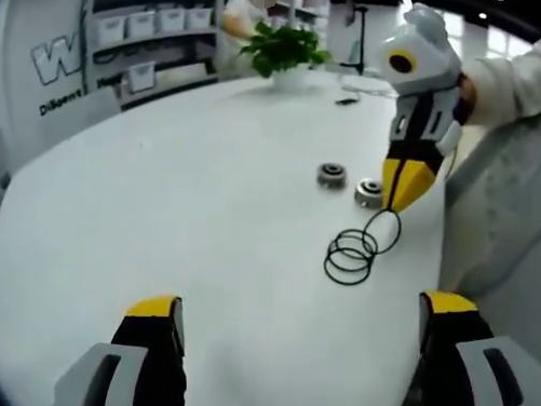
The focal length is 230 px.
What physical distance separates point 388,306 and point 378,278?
0.03 meters

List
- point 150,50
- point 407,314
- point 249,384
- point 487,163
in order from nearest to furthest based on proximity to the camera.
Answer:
point 249,384 → point 407,314 → point 487,163 → point 150,50

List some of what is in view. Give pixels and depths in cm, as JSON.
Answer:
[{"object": "green plant", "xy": [284, 46], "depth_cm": 71.3}]

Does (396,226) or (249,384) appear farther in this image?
(396,226)

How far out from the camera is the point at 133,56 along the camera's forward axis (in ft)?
6.07

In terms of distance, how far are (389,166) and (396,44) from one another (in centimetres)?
11.6

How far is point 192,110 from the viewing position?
689 mm

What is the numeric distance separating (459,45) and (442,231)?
5731mm

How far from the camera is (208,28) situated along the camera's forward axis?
183.0 centimetres

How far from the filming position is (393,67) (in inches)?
6.52

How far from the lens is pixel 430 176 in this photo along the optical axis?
158mm

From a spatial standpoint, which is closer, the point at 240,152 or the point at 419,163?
the point at 419,163

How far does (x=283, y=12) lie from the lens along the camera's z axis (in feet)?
9.03

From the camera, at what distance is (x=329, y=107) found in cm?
65.6

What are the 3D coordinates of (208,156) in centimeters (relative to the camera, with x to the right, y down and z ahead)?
(-11.0, -8.2, 39.3)

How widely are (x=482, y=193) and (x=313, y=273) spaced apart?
0.874 ft

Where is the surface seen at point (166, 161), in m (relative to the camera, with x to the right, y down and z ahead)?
(-0.191, -0.073, 0.385)

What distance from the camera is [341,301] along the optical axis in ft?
0.55
